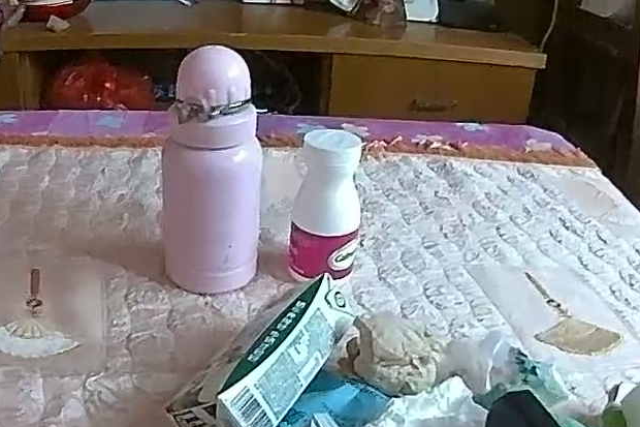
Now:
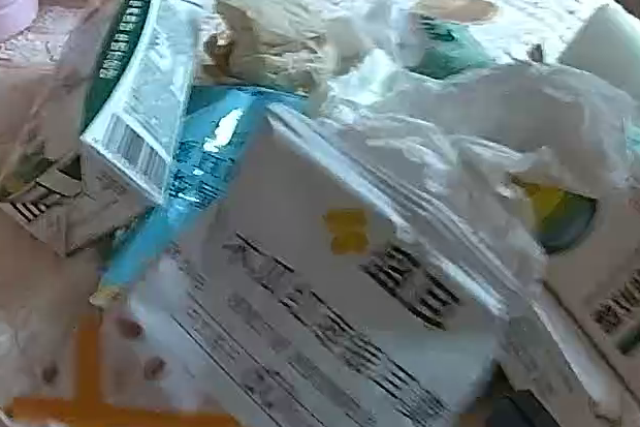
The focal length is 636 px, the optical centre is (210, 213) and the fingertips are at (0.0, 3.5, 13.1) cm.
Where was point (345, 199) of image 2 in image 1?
out of view
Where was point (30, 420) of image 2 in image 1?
out of view
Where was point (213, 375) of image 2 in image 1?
out of view
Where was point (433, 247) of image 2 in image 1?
out of view
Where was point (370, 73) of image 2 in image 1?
[438, 396]
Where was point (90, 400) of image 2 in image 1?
out of view
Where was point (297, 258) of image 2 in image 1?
out of view
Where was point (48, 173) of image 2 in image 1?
[197, 407]
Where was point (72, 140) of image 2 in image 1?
[214, 394]
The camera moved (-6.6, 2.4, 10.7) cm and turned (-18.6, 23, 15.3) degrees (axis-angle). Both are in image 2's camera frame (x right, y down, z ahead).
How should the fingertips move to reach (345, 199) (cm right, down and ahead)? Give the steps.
In image 1: out of view, so can't triangulate
Depth by eye ≈ 14.6 cm
Right of the camera = (x − centre x) × depth ÷ focal length = (345 − 210) × 14.6 ÷ 636 = 3.1 cm
Down from the camera = (y − centre y) × depth ÷ focal length = (199 − 213) × 14.6 ÷ 636 = -0.3 cm
Offset = (right, down, depth) − fingertips = (3.1, -0.3, 14.6) − (0.0, 3.5, 13.1) = (3.1, -3.8, 1.5) cm
Between the fingers? no
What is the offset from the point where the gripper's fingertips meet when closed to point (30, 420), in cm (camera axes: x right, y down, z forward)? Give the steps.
In image 1: out of view, so can't triangulate
Depth by eye ≈ 14.9 cm
Right of the camera ≈ -4.5 cm
Down from the camera ≈ 5.2 cm
Offset = (right, down, depth) − fingertips = (-4.5, 5.2, 14.9) − (0.0, 3.5, 13.1) = (-4.5, 1.7, 1.8) cm
Between the fingers? no
